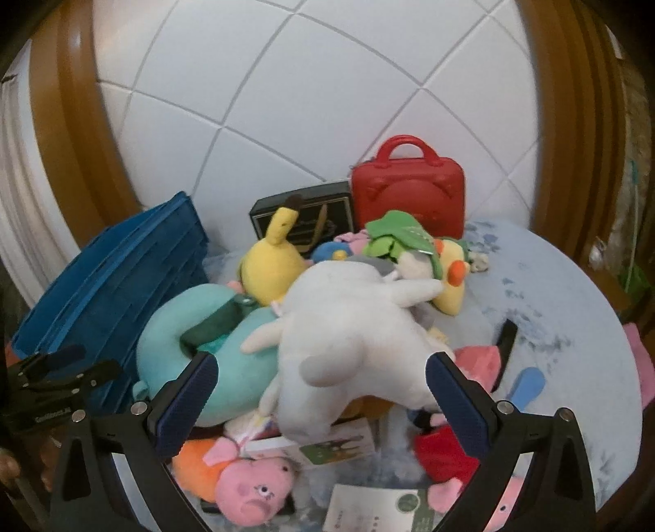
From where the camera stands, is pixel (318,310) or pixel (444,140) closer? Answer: Pixel (318,310).
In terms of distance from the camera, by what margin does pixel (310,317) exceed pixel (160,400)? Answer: 19.0 centimetres.
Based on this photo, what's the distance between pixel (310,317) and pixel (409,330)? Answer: 10.1 centimetres.
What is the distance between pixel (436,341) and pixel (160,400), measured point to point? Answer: 25.7 centimetres.
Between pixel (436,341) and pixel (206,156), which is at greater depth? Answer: Pixel (206,156).
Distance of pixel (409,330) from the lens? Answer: 23.1 centimetres.
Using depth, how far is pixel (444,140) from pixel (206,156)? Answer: 73.8 centimetres.
